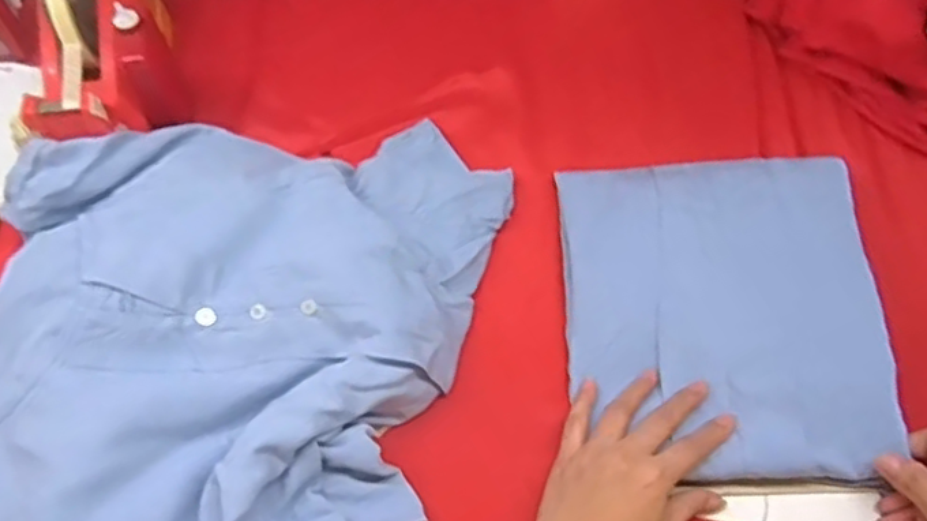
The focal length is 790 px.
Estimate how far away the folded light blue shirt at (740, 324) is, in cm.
54.9
